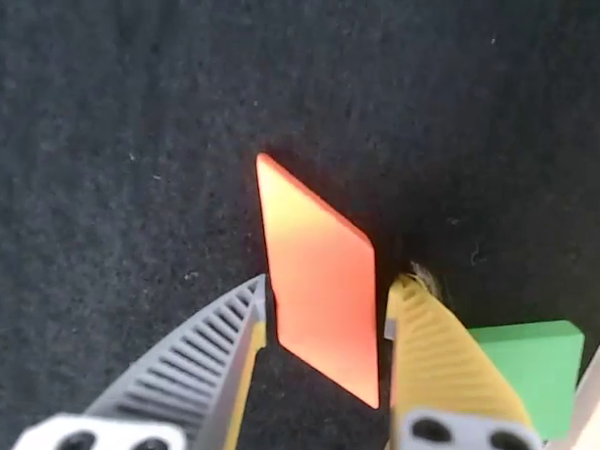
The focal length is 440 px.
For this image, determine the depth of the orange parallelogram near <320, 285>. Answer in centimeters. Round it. Approximately 11 centimeters.
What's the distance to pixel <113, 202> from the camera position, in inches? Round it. Depth: 4 inches.
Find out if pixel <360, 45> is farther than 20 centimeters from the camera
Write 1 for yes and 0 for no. 0
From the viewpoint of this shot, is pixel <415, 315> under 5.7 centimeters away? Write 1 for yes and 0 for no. 0
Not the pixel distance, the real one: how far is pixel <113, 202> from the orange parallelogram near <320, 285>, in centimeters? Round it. Close to 5 centimeters.
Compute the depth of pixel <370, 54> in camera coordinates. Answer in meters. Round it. Roughly 0.10 meters from the viewpoint.
